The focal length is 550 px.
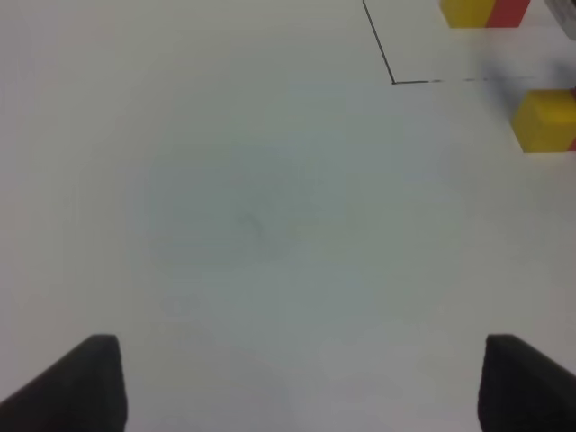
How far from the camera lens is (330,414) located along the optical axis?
1.163 feet

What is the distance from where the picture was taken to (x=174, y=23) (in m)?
0.578

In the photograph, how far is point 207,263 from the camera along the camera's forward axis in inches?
16.34

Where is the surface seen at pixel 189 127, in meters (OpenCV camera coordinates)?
(-0.088, -0.077, 0.495)

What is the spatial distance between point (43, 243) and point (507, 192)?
14.76 inches

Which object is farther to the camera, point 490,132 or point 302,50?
point 302,50

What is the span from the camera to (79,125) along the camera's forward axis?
1.616 ft

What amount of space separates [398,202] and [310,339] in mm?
141

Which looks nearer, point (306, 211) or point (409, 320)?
point (409, 320)

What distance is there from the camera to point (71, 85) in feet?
1.709

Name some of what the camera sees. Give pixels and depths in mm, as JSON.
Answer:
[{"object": "loose yellow cube", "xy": [544, 120], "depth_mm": 461}]

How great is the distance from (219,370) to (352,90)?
0.968ft

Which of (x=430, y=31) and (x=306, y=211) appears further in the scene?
(x=430, y=31)

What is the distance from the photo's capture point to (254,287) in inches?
15.92

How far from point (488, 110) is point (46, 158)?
39.9 cm

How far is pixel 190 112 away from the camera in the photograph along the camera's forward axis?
0.505 m

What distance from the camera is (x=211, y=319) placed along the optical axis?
389 millimetres

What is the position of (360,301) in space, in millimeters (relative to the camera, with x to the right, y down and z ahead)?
(54, 65, 401)
